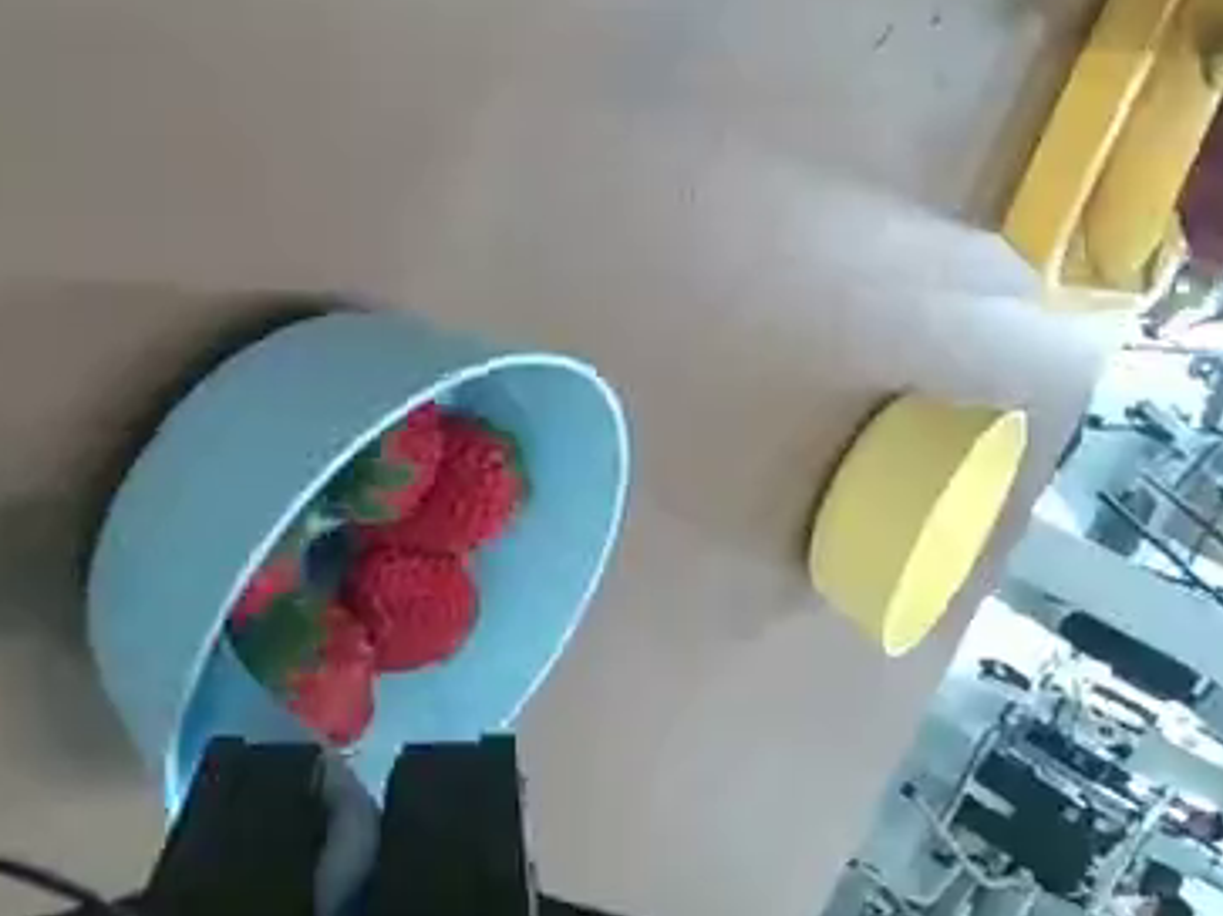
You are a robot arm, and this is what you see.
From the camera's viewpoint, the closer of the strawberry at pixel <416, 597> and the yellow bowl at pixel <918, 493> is the strawberry.
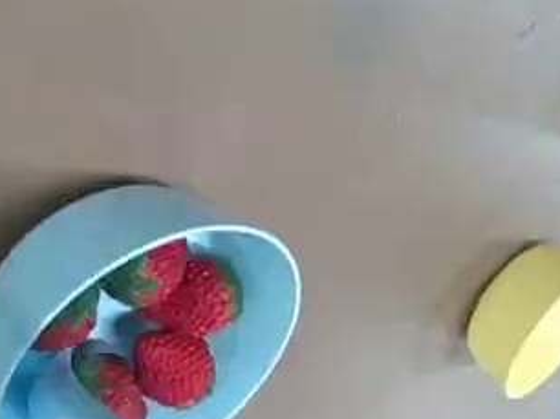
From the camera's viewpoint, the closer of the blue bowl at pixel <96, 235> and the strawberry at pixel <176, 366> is the blue bowl.
